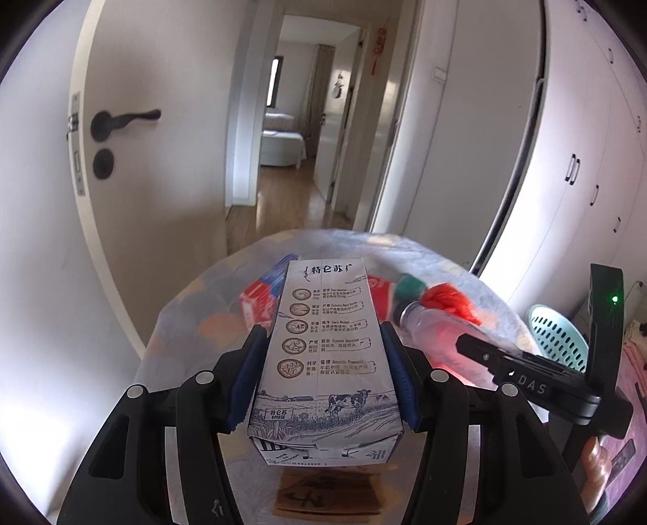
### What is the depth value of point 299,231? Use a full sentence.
Along the camera's viewing axis, point 299,231 is 45.5 cm out.

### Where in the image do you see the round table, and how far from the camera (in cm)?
182,323, 25.5 cm

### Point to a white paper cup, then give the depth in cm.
I can't see the white paper cup here.

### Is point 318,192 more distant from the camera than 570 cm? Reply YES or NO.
NO

